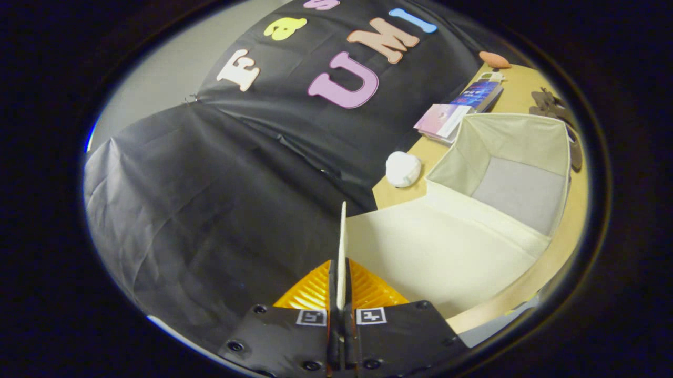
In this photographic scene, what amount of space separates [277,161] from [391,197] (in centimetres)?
50.4

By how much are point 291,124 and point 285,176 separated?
332mm

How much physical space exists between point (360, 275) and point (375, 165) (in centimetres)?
84.5

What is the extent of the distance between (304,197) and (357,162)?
0.411 m

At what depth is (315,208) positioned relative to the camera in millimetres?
591

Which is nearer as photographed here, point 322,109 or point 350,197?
point 322,109

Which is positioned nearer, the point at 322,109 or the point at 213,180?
the point at 213,180

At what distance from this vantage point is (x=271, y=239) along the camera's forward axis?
47.3 cm

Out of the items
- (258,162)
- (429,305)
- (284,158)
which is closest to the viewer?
(429,305)

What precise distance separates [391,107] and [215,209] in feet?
2.893

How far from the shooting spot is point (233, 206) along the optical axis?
46.8cm

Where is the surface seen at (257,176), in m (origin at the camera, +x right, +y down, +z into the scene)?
(-0.291, -0.077, 0.555)

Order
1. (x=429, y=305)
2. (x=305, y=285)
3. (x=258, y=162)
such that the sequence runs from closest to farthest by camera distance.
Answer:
1. (x=429, y=305)
2. (x=305, y=285)
3. (x=258, y=162)

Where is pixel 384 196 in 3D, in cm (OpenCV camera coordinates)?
(19.1, 0.2, 74.0)

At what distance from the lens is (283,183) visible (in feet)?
1.918

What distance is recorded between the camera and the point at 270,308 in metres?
0.063

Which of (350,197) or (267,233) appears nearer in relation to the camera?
(267,233)

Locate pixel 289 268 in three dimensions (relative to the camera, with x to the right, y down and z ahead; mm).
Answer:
(-147, 239, 441)

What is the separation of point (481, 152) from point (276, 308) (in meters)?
0.441

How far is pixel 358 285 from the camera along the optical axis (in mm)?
99

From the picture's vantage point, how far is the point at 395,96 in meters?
0.676

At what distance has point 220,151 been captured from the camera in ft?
1.727

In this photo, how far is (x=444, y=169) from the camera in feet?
0.909
